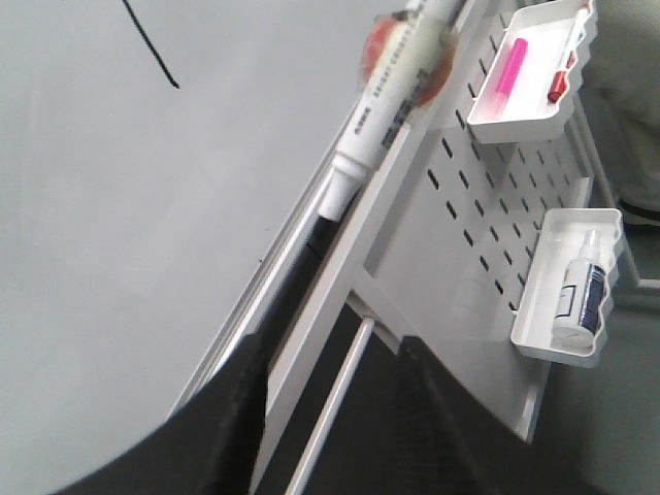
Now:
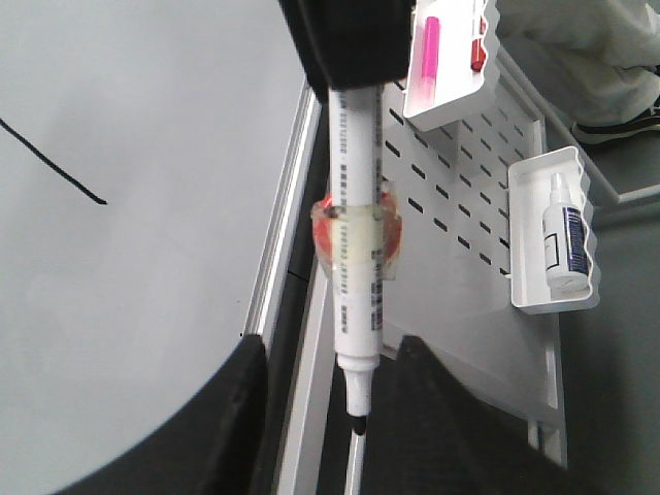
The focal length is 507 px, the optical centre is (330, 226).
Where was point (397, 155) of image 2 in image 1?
[449, 155]
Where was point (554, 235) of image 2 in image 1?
[573, 287]
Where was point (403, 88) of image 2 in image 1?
[475, 95]
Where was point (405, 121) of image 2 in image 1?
[467, 127]
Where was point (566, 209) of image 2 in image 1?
[593, 266]
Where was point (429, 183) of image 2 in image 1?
[470, 194]
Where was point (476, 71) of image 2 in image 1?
[552, 101]
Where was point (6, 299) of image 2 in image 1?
[58, 141]
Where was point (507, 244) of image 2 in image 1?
[523, 282]
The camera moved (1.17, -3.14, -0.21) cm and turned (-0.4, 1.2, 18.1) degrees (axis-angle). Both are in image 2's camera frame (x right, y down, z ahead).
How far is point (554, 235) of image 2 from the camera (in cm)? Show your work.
In image 1: (573, 287)
Lens distortion: small
Without the rotation = (573, 287) rotated by (0.4, -1.2, -18.1) degrees = (566, 207)
Shift in y = 207 − 235 = -28 px
Pixels from centre = 207 − 226 = -19 px
Depth = (focal length × move down − pixels from centre × move ahead) ÷ shift = (507 × (-3.14) − (-19) × (-0.21)) ÷ (-28) = (-1591.98 − 3.99) ÷ (-28) = -1595.97 ÷ (-28) = 57.0 cm
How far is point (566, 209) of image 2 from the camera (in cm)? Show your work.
In image 1: (593, 266)
Lens distortion: small
Without the rotation = (593, 266) rotated by (0.4, -1.2, -18.1) degrees = (579, 181)
Shift in y = 181 − 209 = -28 px
Pixels from centre = 181 − 226 = -45 px
Depth = (focal length × move down − pixels from centre × move ahead) ÷ shift = (507 × (-3.14) − (-45) × (-0.21)) ÷ (-28) = (-1591.98 − 9.45) ÷ (-28) = -1601.43 ÷ (-28) = 57.2 cm
